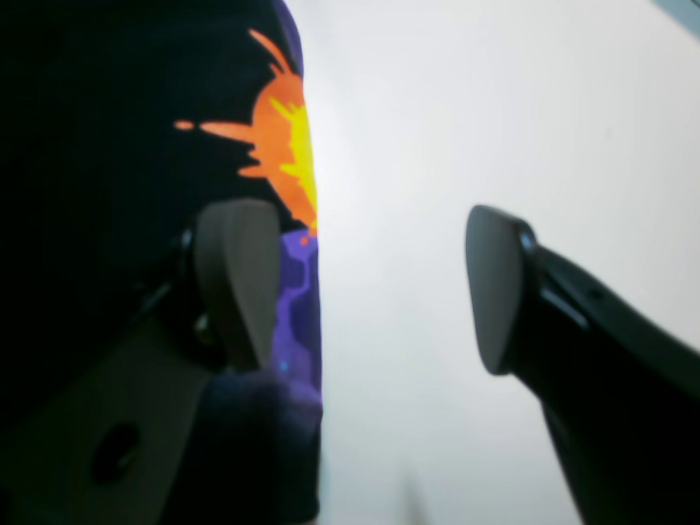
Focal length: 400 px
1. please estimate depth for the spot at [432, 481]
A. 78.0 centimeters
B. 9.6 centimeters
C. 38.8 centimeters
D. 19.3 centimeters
D. 19.3 centimeters
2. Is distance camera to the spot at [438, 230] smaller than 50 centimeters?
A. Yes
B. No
A. Yes
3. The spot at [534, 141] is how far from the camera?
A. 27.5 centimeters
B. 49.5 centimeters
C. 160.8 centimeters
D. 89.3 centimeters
A. 27.5 centimeters
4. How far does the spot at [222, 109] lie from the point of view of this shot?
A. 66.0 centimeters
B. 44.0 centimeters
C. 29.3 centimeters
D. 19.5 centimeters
D. 19.5 centimeters
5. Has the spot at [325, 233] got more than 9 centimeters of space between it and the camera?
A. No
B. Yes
B. Yes
